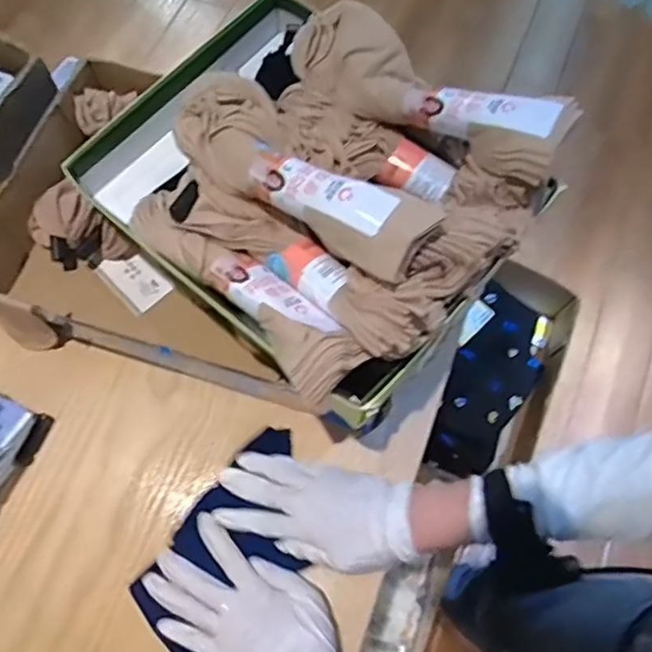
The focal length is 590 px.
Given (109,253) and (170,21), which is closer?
(109,253)

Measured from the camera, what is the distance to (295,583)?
1.631 ft

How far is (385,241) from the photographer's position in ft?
1.320

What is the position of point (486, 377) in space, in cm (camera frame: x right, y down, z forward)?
(23.8, 7.7, 87.7)

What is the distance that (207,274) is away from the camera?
46.6cm

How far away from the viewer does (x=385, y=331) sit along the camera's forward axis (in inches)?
15.95

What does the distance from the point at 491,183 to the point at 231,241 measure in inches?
8.10

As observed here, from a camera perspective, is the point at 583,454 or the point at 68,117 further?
the point at 68,117

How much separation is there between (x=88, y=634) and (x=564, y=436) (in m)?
1.436

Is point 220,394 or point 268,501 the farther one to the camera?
point 220,394

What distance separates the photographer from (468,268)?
43.1 cm

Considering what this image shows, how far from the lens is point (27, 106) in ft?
2.013

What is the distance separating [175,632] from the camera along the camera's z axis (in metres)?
0.492

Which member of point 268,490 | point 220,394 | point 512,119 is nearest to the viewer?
point 512,119

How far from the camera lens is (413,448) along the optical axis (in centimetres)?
57.0

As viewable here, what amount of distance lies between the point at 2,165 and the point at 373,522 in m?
0.511

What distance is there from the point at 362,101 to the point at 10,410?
0.410m

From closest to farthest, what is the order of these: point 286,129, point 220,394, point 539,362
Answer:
point 286,129 → point 220,394 → point 539,362

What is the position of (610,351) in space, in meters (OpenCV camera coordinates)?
(0.838, 0.075, 1.745)

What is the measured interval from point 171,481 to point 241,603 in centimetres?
13.4

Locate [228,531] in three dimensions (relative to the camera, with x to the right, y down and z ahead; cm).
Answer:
(-8.6, 18.0, 52.1)

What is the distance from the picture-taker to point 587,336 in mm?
1769

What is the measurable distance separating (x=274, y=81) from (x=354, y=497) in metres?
0.366
